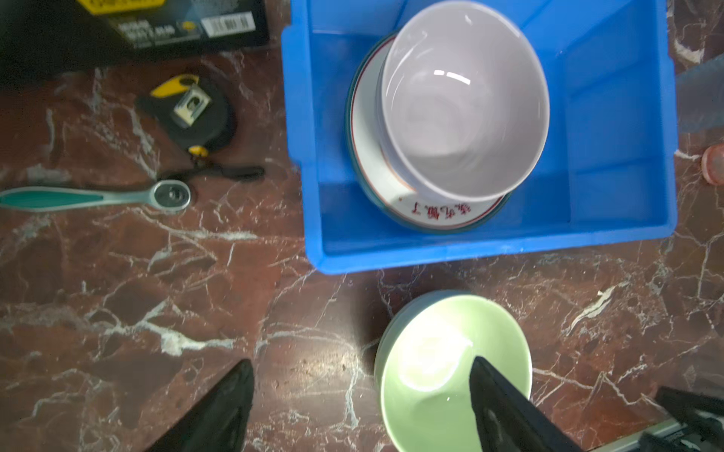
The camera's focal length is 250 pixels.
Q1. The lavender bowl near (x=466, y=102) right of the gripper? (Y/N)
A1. Y

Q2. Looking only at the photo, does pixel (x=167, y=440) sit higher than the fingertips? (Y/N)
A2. N.

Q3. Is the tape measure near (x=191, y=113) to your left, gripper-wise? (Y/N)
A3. Y

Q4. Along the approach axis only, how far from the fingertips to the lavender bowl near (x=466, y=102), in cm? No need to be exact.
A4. 22 centimeters forward.

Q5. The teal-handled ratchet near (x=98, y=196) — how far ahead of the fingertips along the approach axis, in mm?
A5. It's 158 millimeters.

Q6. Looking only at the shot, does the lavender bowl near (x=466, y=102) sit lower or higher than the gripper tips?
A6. In the shot, the lavender bowl near (x=466, y=102) appears higher than the gripper tips.

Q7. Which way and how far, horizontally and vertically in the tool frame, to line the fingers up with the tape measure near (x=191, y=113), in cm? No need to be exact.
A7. Move 15 centimeters left and 7 centimeters up.

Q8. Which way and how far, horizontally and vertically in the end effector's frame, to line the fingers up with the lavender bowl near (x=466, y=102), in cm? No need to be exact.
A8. It's 11 centimeters right and 8 centimeters up.

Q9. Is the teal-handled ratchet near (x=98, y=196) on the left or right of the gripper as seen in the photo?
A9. Hmm, left.

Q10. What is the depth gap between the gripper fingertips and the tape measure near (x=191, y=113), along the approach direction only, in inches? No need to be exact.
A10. 7 inches along the approach axis.

